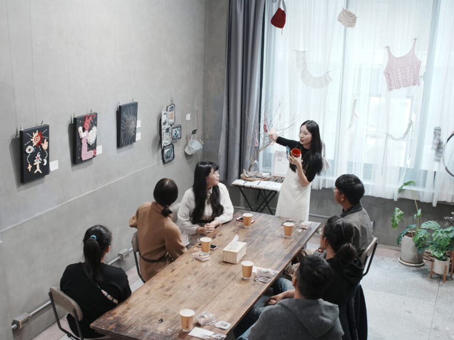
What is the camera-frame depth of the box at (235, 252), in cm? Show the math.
Edges: (222, 252), (246, 252)
Real span across the line of sight ≈ 18.4 cm
Apparent span = 246 - 222 = 24 px
Focal length ≈ 560 px
Distance = focal length · real span / apparent span = 560 · 18.4 / 24 = 429.3 cm
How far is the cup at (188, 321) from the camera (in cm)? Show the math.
Edges: (187, 308), (187, 332)
Real span across the line of sight ≈ 13.8 cm
Apparent span = 332 - 308 = 24 px
Distance = focal length · real span / apparent span = 560 · 13.8 / 24 = 322.0 cm
